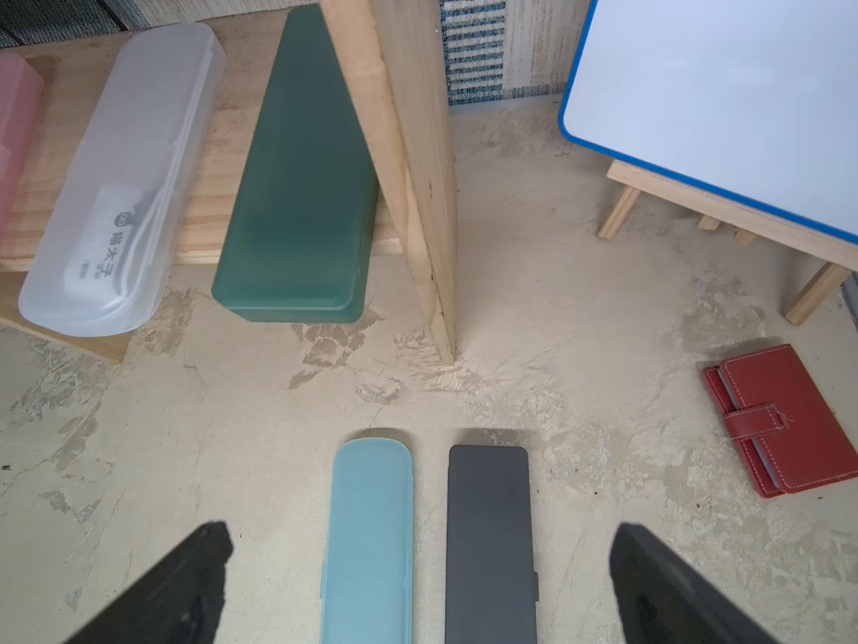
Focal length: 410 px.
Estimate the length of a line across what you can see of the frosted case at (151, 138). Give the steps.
True span ≈ 22.3 cm
Edge pixels: (74, 336), (197, 23)
Apparent span = √((197 − 74)² + (336 − 23)²) = 336 px
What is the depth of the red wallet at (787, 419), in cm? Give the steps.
True span ≈ 7.9 cm
Edge pixels: (738, 445), (824, 401)
Apparent span = √((824 − 738)² + (445 − 401)²) = 97 px
Distance from the camera = focal length × true span / apparent span = 410 × 7.9 / 97 = 33.4 cm
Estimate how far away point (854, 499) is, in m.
0.325
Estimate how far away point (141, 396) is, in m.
0.452
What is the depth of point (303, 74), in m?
0.250
